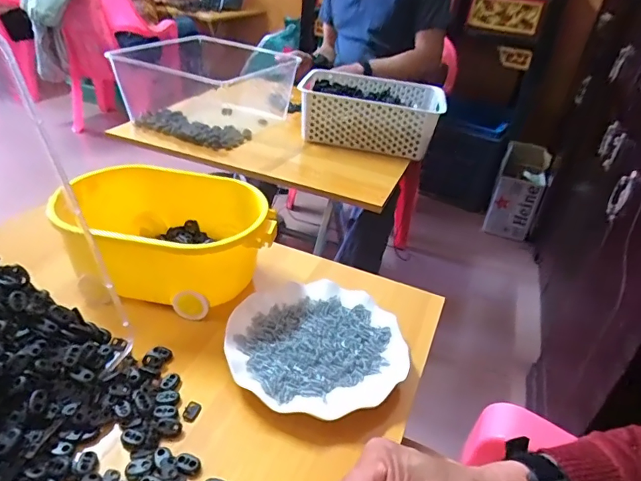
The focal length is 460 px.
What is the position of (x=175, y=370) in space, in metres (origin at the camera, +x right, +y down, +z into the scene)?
(-0.145, 0.130, 0.460)

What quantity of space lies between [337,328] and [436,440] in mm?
928

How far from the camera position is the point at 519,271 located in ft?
5.337

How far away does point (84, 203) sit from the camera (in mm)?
576

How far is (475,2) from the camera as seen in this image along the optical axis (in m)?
1.699

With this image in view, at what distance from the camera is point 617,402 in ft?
2.014

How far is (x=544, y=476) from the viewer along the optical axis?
0.330 metres

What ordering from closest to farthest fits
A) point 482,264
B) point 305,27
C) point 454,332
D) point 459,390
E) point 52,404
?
1. point 52,404
2. point 459,390
3. point 454,332
4. point 482,264
5. point 305,27

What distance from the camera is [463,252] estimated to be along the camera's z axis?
69.47 inches

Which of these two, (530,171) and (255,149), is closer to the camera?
(255,149)

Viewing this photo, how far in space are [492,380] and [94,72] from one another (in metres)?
2.061

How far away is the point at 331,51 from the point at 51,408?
4.989 ft

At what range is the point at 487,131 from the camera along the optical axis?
6.102 ft

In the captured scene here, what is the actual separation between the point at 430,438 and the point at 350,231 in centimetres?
61.1

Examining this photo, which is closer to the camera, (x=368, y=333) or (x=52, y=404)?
(x=52, y=404)

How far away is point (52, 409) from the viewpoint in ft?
1.260

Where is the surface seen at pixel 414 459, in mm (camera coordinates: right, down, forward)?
(65, 150, 316)

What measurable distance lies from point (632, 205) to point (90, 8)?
1917 millimetres

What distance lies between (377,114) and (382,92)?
187 mm

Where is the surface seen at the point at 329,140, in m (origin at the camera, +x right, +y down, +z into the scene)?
(0.019, -0.218, 1.006)

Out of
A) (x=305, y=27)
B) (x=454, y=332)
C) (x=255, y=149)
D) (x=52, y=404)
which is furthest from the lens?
(x=305, y=27)

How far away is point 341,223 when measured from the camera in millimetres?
1447
